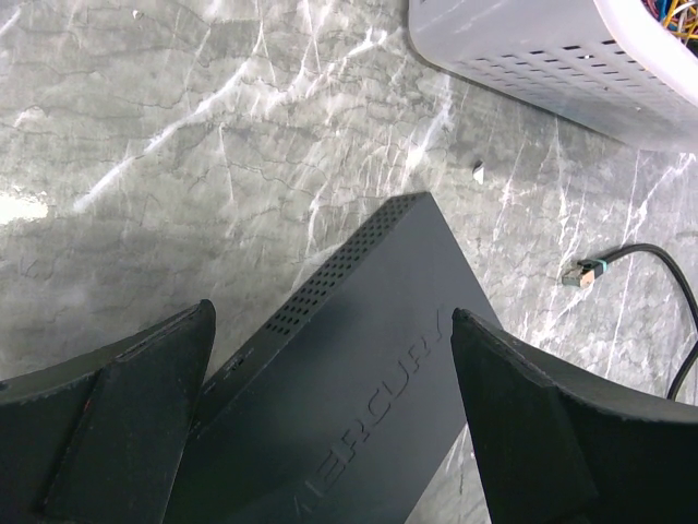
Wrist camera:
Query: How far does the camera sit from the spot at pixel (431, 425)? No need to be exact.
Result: 19 centimetres
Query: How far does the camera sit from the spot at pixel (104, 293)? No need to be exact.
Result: 13 centimetres
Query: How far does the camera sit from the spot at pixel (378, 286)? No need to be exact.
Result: 17 centimetres
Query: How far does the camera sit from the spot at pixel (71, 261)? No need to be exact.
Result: 13 centimetres
